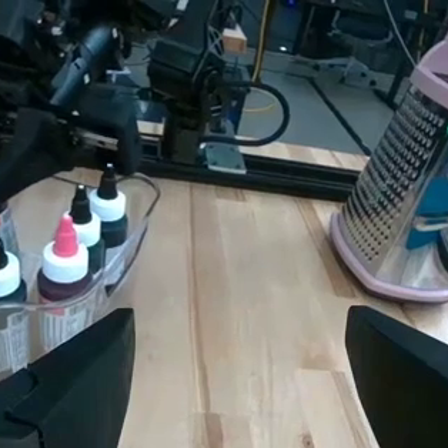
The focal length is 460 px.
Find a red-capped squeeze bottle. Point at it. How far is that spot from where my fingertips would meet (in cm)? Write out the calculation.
Where the fingertips would meet: pixel (252, 332), depth ≈ 10.9 cm
Red-capped squeeze bottle: pixel (64, 277), depth ≈ 28.1 cm
Ahead = object depth - fingertip depth = 28.1 - 10.9 = 17.2 cm
Right of the fingertips ≈ -9.7 cm
Down from the fingertips ≈ -0.4 cm
Straight-line distance = √(ahead² + right² + down²) = √(17.2² + (-9.7)² + (-0.4)²) = 19.8 cm
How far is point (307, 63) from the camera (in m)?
4.433
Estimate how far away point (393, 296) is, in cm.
45.3
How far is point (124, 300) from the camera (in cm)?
40.2
